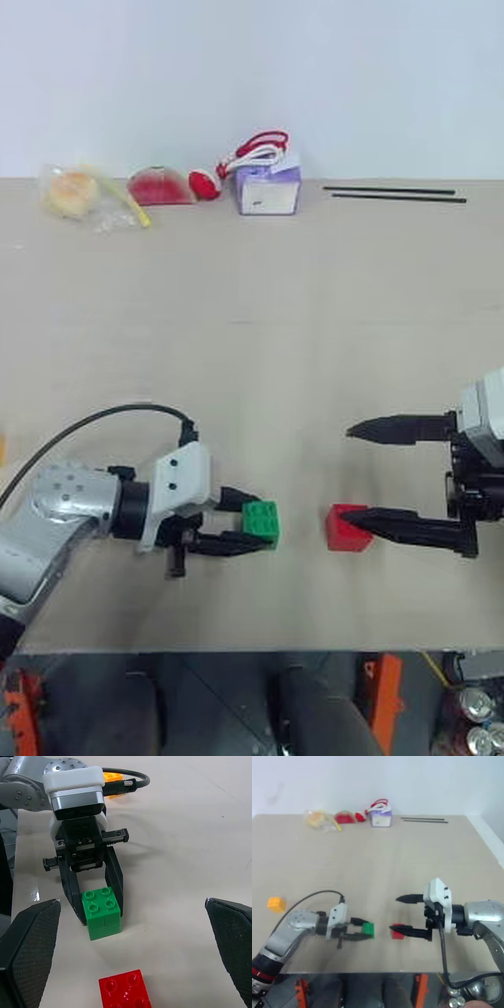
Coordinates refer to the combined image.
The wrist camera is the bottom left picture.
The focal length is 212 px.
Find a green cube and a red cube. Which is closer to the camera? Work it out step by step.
Green cube: at (100, 911), depth ≈ 17.9 cm
Red cube: at (125, 993), depth ≈ 13.5 cm
Compare the depths: 13.5 < 17.9
Closer: red cube
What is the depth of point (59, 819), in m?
0.183
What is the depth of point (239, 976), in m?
0.076
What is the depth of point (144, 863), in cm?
26.5
